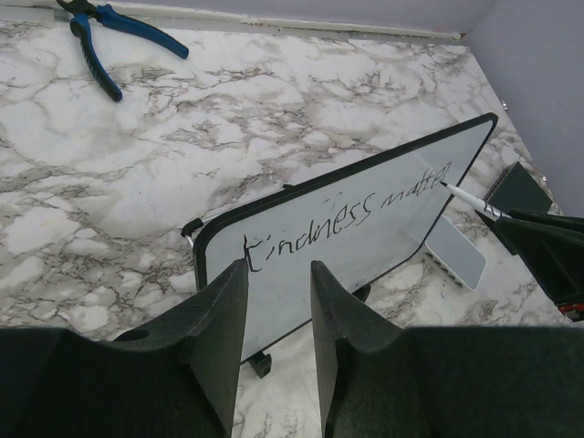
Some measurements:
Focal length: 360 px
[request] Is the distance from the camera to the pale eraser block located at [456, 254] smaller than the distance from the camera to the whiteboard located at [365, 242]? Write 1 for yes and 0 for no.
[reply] 0
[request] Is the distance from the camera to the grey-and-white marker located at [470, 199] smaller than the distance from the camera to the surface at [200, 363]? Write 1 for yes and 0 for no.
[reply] 0
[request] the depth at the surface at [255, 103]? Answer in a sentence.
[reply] From the lens, the surface at [255, 103] is about 48.4 centimetres away.
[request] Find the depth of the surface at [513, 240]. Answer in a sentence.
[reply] The surface at [513, 240] appears at a camera distance of 31.5 centimetres.
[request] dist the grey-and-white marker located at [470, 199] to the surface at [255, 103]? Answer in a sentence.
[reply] The segment joining the grey-and-white marker located at [470, 199] and the surface at [255, 103] has a length of 30.0 centimetres.
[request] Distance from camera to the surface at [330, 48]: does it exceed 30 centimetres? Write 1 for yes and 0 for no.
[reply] 1
